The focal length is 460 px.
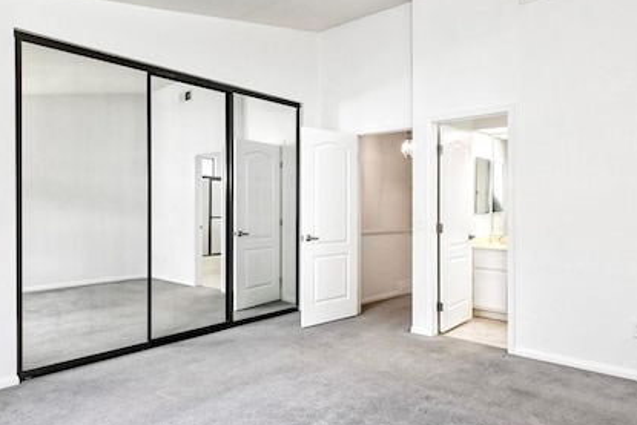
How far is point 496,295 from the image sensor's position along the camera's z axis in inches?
195

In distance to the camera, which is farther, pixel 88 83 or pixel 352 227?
pixel 352 227

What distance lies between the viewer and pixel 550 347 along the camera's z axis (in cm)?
357

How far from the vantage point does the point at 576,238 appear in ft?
11.2

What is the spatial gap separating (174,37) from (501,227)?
4.34 metres

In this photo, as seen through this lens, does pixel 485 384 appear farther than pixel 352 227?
No

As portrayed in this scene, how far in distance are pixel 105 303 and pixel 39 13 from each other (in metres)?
2.49

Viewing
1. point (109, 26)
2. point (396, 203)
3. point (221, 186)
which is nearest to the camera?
point (109, 26)

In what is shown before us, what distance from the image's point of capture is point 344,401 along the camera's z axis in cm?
295

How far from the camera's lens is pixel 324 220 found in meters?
4.94

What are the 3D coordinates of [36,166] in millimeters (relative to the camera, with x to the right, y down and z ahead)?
(-2173, -358, 3734)

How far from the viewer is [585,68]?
333 cm

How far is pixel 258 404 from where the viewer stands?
2.96 metres

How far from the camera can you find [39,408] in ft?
9.95

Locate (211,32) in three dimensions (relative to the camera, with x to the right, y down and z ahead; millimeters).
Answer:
(-1040, -1770, 4596)

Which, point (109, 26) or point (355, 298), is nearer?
point (109, 26)

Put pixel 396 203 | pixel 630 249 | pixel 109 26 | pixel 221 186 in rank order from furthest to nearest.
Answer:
1. pixel 396 203
2. pixel 221 186
3. pixel 109 26
4. pixel 630 249

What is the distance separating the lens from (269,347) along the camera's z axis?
4.15 m

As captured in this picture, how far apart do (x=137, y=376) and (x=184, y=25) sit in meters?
3.11

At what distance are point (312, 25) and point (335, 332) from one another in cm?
335

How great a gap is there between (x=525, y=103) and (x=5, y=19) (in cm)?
395

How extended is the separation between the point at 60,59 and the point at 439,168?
336 centimetres

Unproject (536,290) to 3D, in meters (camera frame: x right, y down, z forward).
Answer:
(1.80, 0.64, 3.64)
